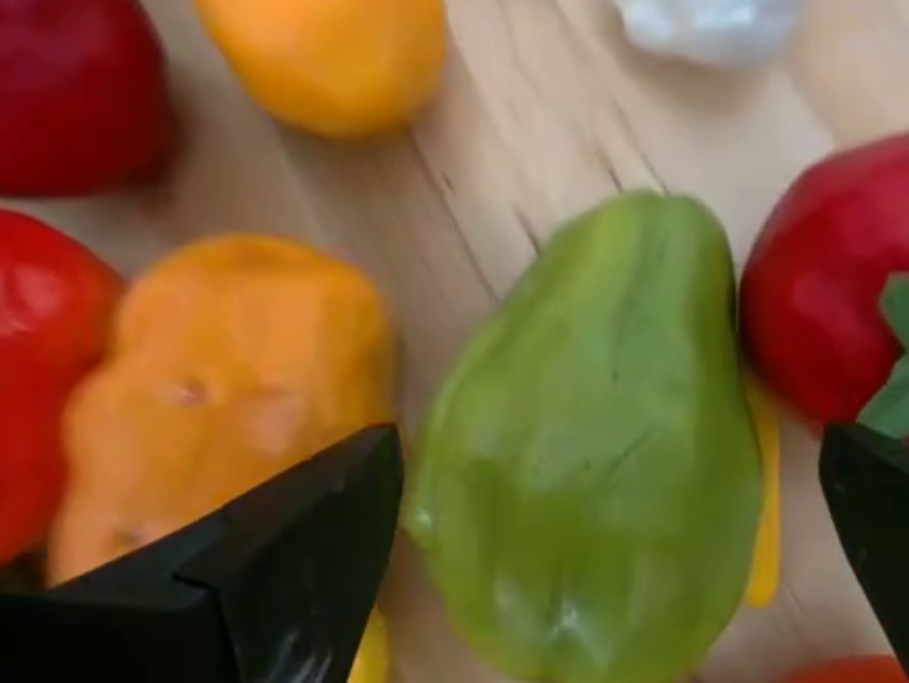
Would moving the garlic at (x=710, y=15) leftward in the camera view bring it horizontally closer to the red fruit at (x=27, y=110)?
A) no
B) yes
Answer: B
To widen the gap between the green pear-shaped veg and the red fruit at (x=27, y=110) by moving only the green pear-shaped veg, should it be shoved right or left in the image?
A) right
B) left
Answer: A
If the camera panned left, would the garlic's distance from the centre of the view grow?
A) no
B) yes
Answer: B
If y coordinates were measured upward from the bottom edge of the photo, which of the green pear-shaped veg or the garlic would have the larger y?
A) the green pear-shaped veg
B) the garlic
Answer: B
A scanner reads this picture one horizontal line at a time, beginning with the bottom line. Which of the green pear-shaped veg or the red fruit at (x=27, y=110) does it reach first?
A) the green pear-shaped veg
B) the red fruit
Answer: A
